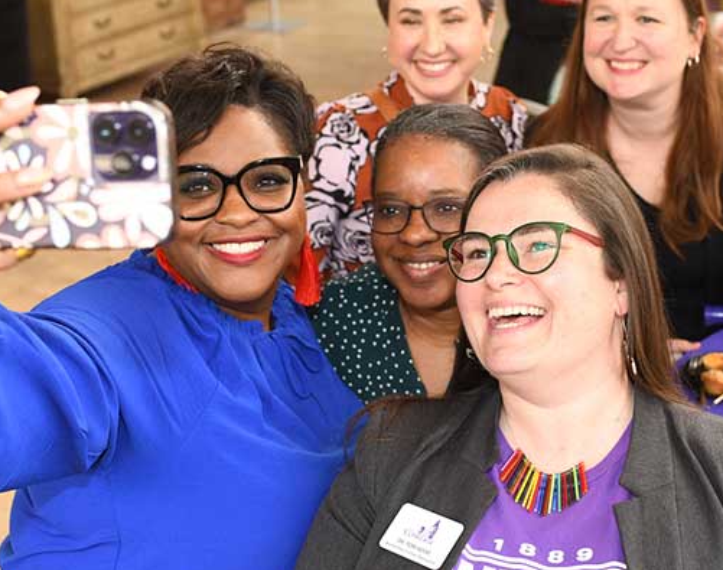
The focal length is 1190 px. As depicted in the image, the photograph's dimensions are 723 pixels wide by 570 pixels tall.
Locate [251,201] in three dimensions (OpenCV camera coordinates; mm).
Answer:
(-153, -117, 1671)

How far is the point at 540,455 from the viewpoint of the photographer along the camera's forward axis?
67.5 inches

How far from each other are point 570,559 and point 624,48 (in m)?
1.48

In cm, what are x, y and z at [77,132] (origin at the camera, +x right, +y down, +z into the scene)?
(-25, -14, 107)

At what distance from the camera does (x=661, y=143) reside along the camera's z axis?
2833 mm

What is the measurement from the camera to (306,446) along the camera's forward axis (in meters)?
1.69

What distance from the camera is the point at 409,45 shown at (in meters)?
2.92

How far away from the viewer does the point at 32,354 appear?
122 centimetres

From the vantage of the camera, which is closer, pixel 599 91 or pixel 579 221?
pixel 579 221

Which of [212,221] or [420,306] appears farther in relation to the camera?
[420,306]

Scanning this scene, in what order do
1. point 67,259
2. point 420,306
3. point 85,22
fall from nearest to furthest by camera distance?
point 420,306 < point 67,259 < point 85,22

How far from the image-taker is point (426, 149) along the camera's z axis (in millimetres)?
2108

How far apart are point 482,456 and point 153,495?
0.49 m

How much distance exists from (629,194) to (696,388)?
82 cm

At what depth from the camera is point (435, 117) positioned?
214cm

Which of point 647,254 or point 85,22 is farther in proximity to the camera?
point 85,22

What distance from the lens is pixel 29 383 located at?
48.0 inches

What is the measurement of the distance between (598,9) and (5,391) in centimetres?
199

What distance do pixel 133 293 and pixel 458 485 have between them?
0.53m

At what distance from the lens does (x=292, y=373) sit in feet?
5.78

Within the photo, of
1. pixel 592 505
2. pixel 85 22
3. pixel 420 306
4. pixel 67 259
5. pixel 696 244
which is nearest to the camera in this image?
pixel 592 505

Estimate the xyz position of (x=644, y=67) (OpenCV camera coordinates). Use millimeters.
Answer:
(640, -492, 2722)

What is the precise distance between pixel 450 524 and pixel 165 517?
400 mm
